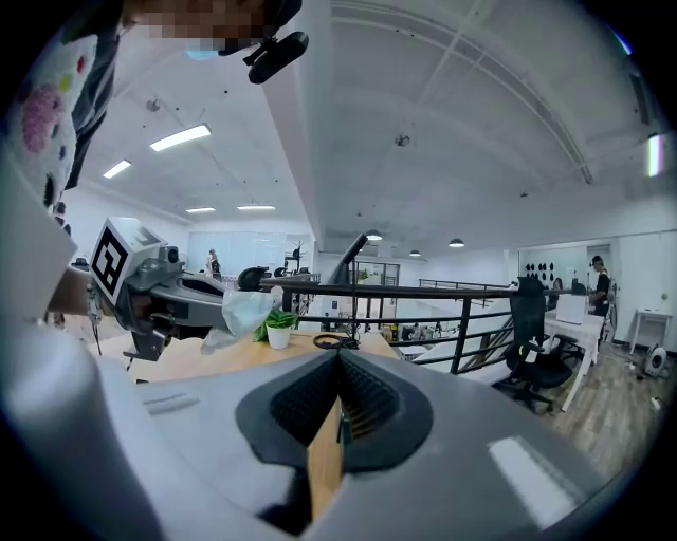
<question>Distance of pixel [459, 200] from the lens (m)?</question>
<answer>3.79 metres</answer>
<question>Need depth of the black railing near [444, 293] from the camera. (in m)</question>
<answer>1.08 metres</answer>
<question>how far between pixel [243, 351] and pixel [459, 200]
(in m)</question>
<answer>5.63 metres</answer>
